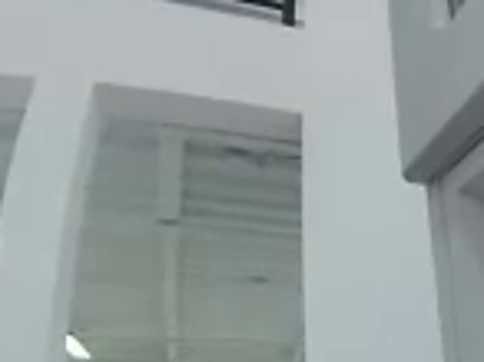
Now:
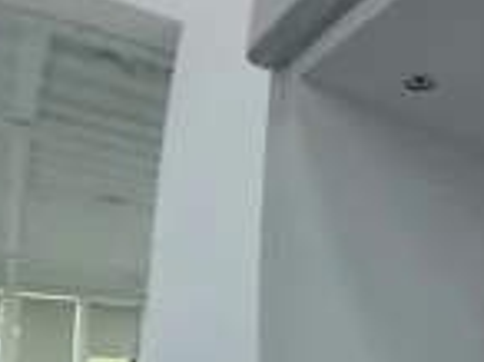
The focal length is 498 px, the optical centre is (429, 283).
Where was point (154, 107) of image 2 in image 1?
[287, 193]
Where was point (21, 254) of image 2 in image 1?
[179, 337]
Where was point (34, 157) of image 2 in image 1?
[183, 251]
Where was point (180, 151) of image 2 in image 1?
[320, 231]
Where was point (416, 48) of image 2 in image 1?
out of view
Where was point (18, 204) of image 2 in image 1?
[173, 294]
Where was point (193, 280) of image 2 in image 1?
[350, 352]
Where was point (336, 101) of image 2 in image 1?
out of view
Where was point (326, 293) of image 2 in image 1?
out of view
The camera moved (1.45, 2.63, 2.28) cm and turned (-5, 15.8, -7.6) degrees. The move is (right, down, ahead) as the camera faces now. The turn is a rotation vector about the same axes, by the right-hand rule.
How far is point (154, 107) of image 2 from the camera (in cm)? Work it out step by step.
Same point in image 1: (287, 193)
Lens distortion: too large to triangulate
Estimated depth ≈ 222.9 cm
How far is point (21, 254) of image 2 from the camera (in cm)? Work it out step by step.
Same point in image 1: (179, 337)
Lens distortion: too large to triangulate
Estimated depth ≈ 366.7 cm
